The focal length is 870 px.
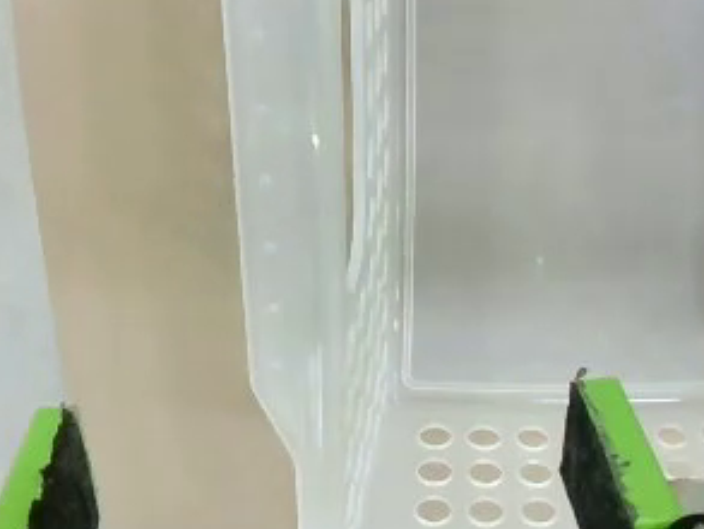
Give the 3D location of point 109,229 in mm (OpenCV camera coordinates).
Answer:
(-60, -8, 210)

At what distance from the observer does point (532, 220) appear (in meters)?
0.20

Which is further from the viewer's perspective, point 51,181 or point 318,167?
point 51,181

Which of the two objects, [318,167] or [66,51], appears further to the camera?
[66,51]

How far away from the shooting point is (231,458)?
245mm

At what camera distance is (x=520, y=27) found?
0.576 feet

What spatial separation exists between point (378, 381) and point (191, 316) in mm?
52

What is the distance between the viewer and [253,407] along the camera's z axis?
234 millimetres

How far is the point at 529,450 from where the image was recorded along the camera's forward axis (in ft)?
0.69

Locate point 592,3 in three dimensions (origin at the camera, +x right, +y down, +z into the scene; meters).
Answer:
(0.051, -0.053, 0.172)

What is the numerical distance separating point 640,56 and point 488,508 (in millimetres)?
106

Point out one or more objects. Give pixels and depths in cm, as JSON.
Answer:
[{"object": "basket", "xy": [323, 162], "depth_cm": 11.8}]

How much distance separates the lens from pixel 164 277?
21.6 cm

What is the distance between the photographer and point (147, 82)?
0.19 metres

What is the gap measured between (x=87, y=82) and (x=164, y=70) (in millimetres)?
19

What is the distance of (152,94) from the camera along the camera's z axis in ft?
0.63

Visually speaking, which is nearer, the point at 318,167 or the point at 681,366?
the point at 318,167

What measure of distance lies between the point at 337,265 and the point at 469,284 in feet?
0.25
